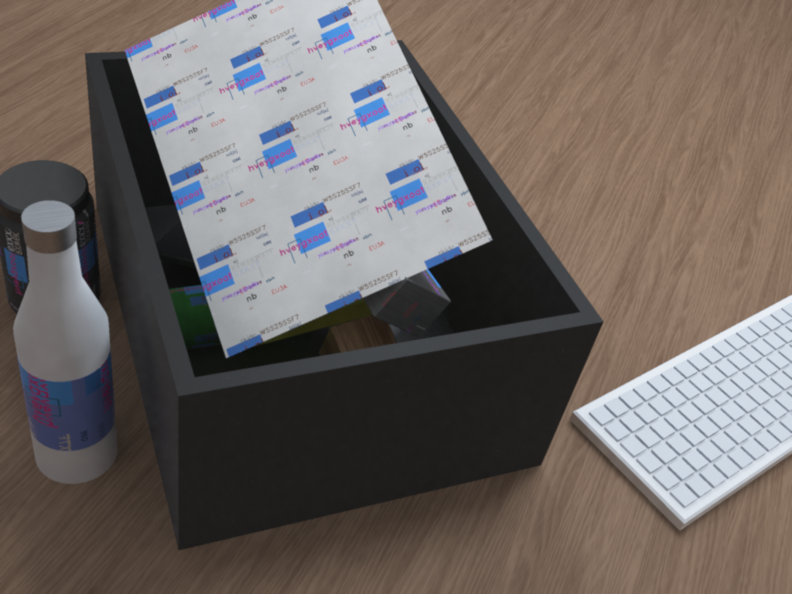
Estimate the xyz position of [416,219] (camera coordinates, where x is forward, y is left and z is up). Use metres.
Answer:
(0.681, -0.015, 0.057)

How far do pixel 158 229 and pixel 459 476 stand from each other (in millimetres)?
391

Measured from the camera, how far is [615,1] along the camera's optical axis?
148.2 centimetres

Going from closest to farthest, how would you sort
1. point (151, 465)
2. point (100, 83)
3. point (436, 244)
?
point (436, 244) → point (151, 465) → point (100, 83)

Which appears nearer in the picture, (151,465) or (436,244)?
(436,244)

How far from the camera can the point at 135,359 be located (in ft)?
2.511

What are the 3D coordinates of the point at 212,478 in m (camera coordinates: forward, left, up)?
(0.621, 0.123, -0.121)

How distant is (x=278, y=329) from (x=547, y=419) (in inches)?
8.73

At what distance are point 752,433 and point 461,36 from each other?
2.392 ft

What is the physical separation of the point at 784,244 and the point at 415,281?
58.5cm

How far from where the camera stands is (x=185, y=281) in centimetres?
86.3

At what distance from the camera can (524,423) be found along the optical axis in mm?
718

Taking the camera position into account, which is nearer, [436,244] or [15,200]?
[436,244]

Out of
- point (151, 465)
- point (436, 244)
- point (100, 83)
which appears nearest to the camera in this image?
point (436, 244)

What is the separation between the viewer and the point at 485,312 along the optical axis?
0.804 m

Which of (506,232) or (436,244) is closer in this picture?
(436,244)

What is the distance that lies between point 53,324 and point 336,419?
19.2 centimetres

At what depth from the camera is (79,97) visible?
1056 millimetres

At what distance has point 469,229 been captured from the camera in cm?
67.1

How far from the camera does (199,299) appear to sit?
77.5cm

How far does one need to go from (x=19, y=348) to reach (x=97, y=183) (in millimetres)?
310

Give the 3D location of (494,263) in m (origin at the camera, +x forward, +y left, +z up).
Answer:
(0.775, -0.082, 0.028)

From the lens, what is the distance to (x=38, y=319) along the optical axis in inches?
23.18
